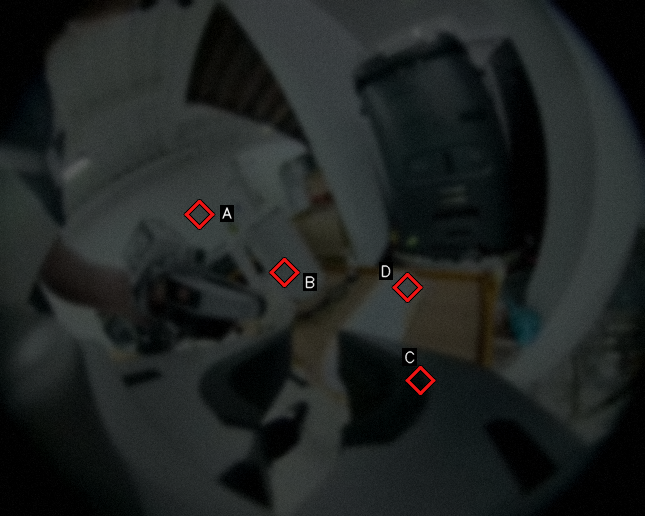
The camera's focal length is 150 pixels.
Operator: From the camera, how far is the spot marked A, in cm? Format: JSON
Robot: {"answer_cm": 215.8}
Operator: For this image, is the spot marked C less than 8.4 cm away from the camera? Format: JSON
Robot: {"answer": true}
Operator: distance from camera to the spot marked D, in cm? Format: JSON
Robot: {"answer_cm": 27.1}
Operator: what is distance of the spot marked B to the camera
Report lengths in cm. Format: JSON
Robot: {"answer_cm": 39.3}
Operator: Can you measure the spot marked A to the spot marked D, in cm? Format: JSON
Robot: {"answer_cm": 306.8}
